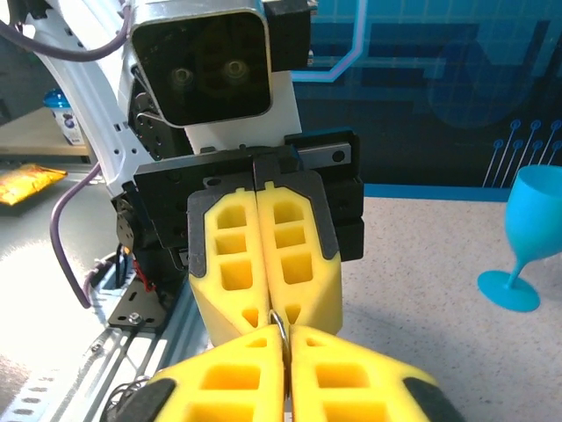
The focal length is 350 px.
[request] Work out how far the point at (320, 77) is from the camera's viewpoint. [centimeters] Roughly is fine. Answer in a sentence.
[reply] Measured from the camera, the point at (320, 77) is 63 cm away.
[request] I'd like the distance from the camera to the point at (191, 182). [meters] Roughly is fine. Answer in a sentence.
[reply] The distance from the camera to the point at (191, 182) is 0.15 m.
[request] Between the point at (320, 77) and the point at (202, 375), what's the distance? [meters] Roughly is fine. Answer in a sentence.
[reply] The actual distance between the point at (320, 77) and the point at (202, 375) is close to 0.64 m.
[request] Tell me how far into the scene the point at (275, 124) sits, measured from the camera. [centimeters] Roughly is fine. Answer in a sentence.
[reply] Looking through the camera, the point at (275, 124) is about 16 cm away.
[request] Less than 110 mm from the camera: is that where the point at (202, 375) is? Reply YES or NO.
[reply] YES.
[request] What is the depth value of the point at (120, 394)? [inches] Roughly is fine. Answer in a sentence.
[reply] Along the camera's viewing axis, the point at (120, 394) is 14 in out.
